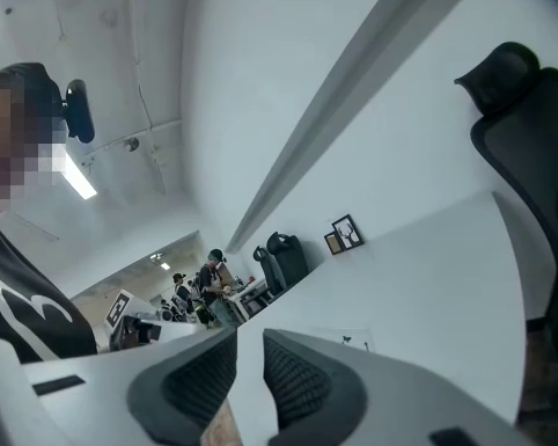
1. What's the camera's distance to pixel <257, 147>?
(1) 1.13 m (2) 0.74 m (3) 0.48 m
1
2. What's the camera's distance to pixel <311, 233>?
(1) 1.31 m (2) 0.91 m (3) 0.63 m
1
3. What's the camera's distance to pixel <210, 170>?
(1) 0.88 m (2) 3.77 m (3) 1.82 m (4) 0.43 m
3
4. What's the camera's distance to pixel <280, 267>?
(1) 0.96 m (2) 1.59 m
2
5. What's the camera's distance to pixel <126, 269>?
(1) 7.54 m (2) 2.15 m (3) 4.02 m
2
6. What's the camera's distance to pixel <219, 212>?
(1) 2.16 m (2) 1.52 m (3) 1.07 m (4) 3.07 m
1
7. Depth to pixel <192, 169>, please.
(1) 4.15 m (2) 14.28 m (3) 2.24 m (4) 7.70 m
3
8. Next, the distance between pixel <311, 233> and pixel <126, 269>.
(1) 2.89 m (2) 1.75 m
1
